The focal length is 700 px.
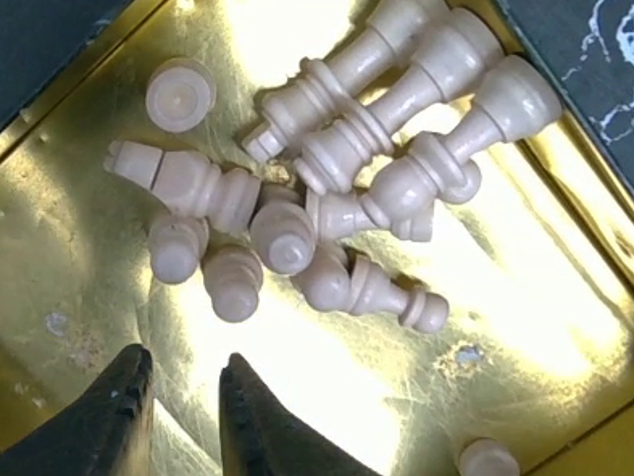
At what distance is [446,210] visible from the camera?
0.637ft

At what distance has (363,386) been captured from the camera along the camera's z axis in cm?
20.3

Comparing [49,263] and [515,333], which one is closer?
[49,263]

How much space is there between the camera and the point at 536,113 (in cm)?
14.7

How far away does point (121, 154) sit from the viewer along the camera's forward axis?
0.16 metres

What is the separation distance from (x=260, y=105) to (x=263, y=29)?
18 mm

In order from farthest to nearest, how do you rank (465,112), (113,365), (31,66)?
(31,66), (465,112), (113,365)

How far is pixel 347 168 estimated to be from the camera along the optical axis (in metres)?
0.16

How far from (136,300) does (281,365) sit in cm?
4.5

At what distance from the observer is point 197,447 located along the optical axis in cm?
20.0

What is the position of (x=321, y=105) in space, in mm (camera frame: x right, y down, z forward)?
(0, -31, 167)

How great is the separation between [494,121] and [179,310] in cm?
9.4

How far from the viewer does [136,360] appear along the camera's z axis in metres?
0.13

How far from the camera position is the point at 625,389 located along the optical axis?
21.4cm

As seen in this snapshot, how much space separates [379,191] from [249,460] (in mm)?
79

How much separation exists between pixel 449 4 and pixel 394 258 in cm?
6.6

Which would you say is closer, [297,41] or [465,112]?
[465,112]

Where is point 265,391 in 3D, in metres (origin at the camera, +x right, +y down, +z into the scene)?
(-0.009, 0.025, 0.113)

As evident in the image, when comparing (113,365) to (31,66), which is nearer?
(113,365)

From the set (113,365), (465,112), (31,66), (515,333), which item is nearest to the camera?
(113,365)

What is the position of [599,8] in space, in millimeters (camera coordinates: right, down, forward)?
(69, -57, 191)

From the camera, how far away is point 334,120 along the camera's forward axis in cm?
16.8

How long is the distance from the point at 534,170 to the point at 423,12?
5.6 centimetres
